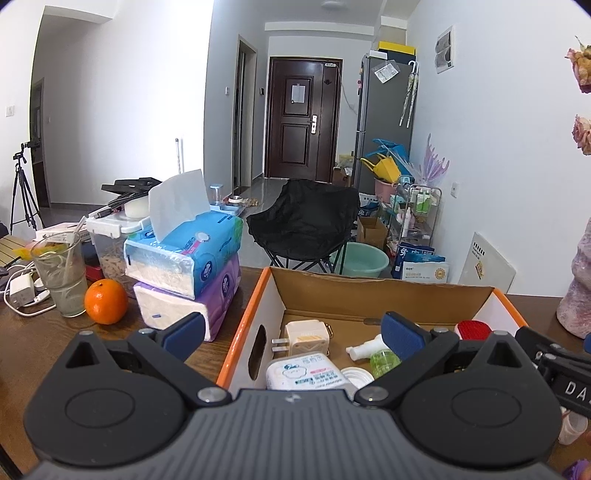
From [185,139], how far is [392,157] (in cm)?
193.3

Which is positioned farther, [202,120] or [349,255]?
[202,120]

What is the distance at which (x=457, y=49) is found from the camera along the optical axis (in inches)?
49.69

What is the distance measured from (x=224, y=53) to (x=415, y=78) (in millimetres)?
1988

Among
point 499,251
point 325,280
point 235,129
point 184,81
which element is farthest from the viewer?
point 235,129

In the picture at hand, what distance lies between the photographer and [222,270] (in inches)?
13.58

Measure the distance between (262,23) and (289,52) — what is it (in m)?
0.67

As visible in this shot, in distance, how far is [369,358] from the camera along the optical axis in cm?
29.3

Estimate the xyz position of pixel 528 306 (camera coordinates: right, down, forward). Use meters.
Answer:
(0.455, 0.118, 0.383)

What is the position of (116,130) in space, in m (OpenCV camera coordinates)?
(-1.952, -1.263, 2.364)

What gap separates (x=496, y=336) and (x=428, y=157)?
7.538 ft

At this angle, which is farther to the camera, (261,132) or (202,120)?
(261,132)

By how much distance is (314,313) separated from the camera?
1.184ft

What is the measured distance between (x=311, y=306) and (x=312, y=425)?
0.31m

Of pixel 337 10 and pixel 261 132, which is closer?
pixel 337 10

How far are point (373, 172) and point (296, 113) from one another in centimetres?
225.1

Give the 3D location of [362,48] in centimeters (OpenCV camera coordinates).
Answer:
(106.6, -311.2, 344.5)

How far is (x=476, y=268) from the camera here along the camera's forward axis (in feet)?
3.78

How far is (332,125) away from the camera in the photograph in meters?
4.12

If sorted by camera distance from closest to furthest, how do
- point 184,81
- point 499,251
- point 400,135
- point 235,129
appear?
point 499,251 < point 184,81 < point 400,135 < point 235,129

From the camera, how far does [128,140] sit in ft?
7.87

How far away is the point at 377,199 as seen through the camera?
2.58m

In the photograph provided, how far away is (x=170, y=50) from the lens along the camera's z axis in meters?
1.97
